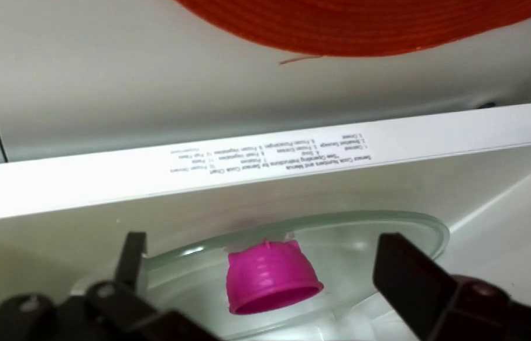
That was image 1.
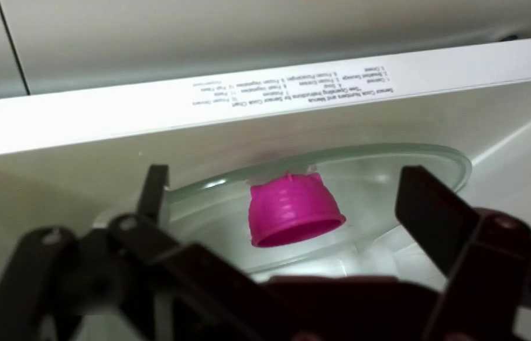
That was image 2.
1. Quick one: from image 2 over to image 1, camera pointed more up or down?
up
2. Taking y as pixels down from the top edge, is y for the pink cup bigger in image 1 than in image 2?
yes
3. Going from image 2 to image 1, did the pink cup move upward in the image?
no
